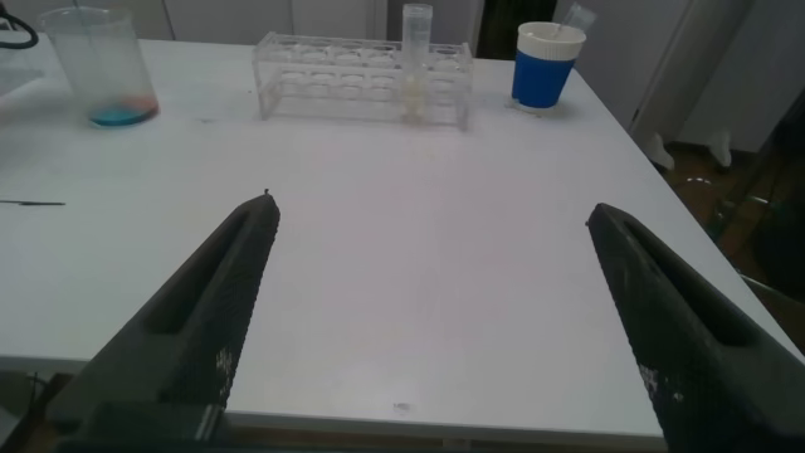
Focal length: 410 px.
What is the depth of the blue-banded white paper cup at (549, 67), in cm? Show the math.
Real span ~ 6.2 cm
Edges: (516, 64), (570, 70)
Span in the image = sqrt((570 - 516)**2 + (70 - 64)**2) = 54 px
Depth = focal length * real span / span in the image = 410 * 6.2 / 54 = 47.1 cm
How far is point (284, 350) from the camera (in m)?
0.250
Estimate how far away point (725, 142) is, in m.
1.757
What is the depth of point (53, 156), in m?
0.400
